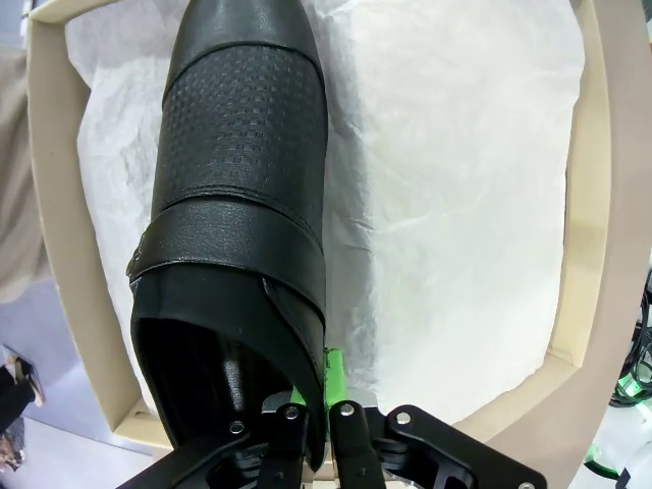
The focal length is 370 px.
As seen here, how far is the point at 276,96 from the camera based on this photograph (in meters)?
0.11

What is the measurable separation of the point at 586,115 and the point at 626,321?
0.18 meters

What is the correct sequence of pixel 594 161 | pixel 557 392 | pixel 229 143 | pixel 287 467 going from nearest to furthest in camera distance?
pixel 287 467
pixel 229 143
pixel 594 161
pixel 557 392

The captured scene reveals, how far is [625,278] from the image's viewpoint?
23.5 cm

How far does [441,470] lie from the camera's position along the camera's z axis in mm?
80

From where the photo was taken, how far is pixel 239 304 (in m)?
0.09

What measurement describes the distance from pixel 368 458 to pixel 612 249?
0.916 feet

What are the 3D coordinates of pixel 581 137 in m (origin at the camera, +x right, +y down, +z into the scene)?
(0.191, -0.086, 0.211)

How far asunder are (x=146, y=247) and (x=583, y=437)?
428 mm

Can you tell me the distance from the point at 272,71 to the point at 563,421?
39.0 cm

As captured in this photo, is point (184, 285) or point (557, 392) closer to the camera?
point (184, 285)

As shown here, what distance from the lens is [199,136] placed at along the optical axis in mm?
107

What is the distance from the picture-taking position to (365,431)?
8.8 centimetres

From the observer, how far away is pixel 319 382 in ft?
0.34

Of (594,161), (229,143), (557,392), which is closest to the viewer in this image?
(229,143)

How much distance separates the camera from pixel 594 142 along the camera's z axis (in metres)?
0.21

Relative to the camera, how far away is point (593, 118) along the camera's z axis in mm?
201

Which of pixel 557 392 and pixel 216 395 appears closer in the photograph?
pixel 216 395

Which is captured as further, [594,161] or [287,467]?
[594,161]

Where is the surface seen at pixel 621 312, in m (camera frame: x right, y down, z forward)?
(0.265, 0.048, 0.242)

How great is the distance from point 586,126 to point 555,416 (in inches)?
10.57

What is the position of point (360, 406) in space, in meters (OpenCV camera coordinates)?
(0.012, 0.043, 0.099)
